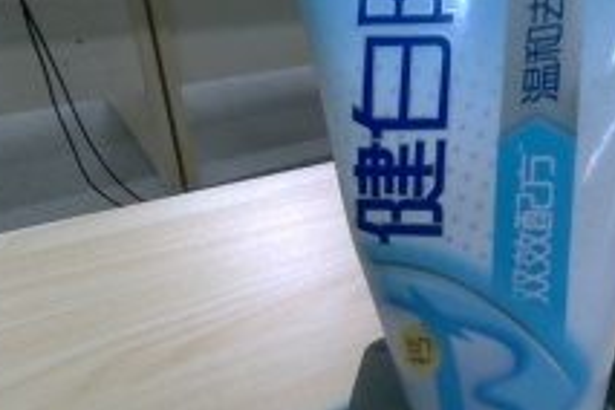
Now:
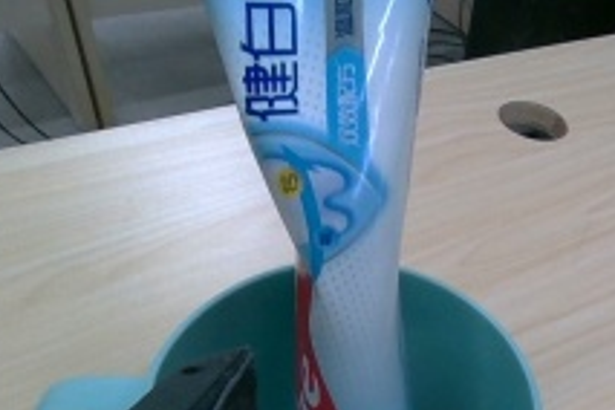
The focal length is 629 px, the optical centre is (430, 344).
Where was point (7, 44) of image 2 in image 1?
[105, 111]
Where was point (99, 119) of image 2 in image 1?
[183, 178]
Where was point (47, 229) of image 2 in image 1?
[111, 304]
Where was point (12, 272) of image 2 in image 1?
[70, 354]
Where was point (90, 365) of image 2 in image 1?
out of view
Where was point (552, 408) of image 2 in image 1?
out of view
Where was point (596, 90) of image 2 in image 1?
out of view
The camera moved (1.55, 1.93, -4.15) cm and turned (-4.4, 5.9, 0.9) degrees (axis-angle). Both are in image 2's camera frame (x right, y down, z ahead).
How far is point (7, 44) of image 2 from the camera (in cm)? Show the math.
Match in image 1: (105, 111)
Lens distortion: small
Corrected for the turn = (105, 111) rotated by (4.4, -5.9, -0.9) degrees = (1, 43)
Shift in x = 1 - 7 = -6 px, too small to triangulate
Estimated depth ≈ 151.5 cm
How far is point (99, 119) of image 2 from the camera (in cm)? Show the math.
Match in image 1: (183, 178)
Lens distortion: small
Corrected for the turn = (183, 178) rotated by (4.4, -5.9, -0.9) degrees = (94, 120)
Shift in x = 94 - 99 = -5 px, too small to triangulate
Estimated depth ≈ 139.1 cm
